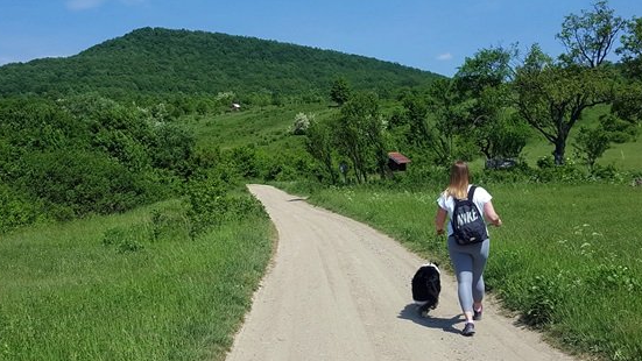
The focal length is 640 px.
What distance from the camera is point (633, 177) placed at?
41.9 m

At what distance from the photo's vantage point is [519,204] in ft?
92.1

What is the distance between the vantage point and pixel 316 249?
16602 millimetres

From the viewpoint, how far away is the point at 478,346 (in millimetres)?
7433

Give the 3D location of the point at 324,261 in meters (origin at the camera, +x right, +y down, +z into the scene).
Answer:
(0.04, 1.77, 14.35)

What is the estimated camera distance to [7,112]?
44686 millimetres

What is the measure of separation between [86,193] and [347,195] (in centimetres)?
1527

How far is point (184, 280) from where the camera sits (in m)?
10.2

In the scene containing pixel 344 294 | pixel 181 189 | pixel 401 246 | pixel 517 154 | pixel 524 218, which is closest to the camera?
pixel 344 294

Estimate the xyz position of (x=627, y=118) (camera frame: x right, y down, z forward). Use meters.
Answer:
(21.70, -4.56, 47.39)

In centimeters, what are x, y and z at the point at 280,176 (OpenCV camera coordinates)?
(-470, -51, 7151)

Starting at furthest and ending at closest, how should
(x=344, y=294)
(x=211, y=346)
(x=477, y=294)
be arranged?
1. (x=344, y=294)
2. (x=477, y=294)
3. (x=211, y=346)

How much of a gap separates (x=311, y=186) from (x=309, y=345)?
4429cm

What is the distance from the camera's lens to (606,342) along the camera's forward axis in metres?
6.94

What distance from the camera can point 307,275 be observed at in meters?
12.5

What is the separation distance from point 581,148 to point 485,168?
421 inches

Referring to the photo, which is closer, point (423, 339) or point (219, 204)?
point (423, 339)

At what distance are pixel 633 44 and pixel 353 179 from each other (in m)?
22.9

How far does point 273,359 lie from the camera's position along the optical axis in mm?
6939

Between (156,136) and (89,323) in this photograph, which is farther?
(156,136)

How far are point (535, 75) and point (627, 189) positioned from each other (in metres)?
21.2

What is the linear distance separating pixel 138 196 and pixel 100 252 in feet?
74.9

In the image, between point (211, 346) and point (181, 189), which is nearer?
point (211, 346)
